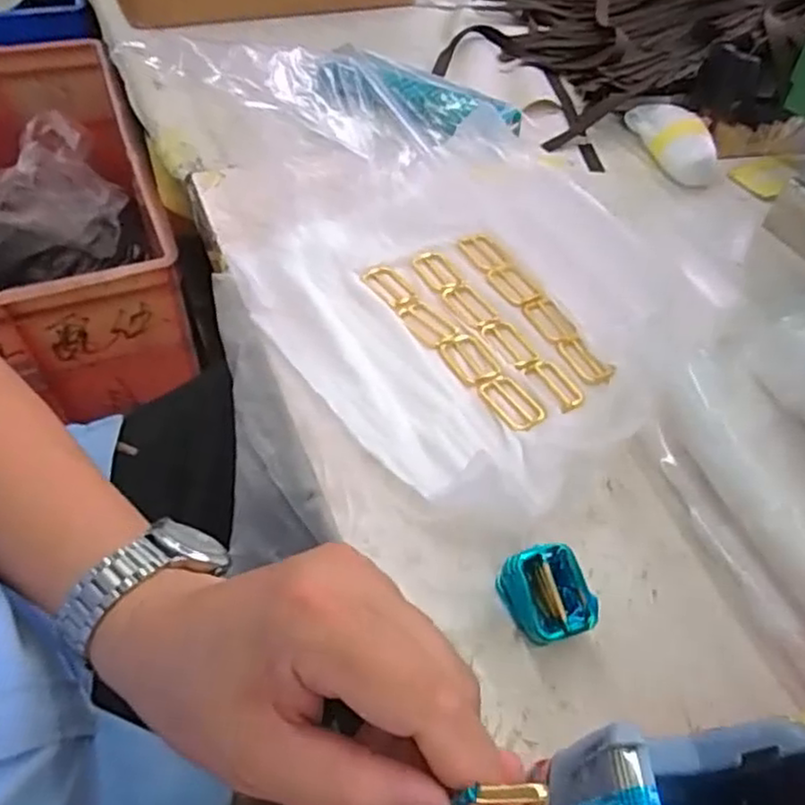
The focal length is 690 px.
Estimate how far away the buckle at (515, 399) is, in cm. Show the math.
Opposite edges: (487, 380), (534, 427)
Physical size ≈ 4.5 cm
Size in the image = √((534 − 487)² + (427 − 380)²) = 66 px
Depth = focal length × physical size ÷ size in the image = 690 × 4.5 ÷ 66 = 47.0 cm
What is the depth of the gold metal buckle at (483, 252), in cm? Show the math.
Opposite edges: (470, 236), (504, 268)
Physical size ≈ 3.9 cm
Size in the image = √((504 − 470)² + (268 − 236)²) = 47 px
Depth = focal length × physical size ÷ size in the image = 690 × 3.9 ÷ 47 = 57.3 cm
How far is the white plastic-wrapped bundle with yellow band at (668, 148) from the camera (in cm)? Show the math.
Opposite edges: (641, 105), (706, 186)
Physical size ≈ 10.4 cm
Size in the image = √((706 − 641)² + (186 − 105)²) = 104 px
Depth = focal length × physical size ÷ size in the image = 690 × 10.4 ÷ 104 = 69.0 cm
